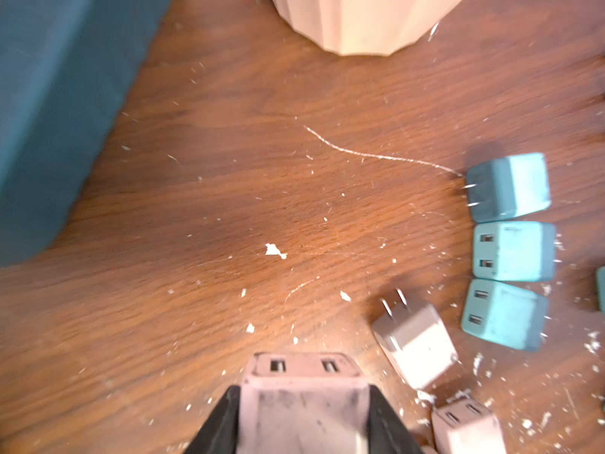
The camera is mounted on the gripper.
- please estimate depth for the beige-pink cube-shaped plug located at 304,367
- The beige-pink cube-shaped plug located at 304,367 lies at roughly 77 millimeters from the camera.
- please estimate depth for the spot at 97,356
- The spot at 97,356 lies at roughly 156 millimeters from the camera.
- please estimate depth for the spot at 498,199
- The spot at 498,199 lies at roughly 185 millimeters from the camera.
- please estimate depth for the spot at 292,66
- The spot at 292,66 lies at roughly 186 millimeters from the camera.
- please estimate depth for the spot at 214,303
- The spot at 214,303 lies at roughly 171 millimeters from the camera.
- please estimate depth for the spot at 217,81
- The spot at 217,81 lies at roughly 176 millimeters from the camera.
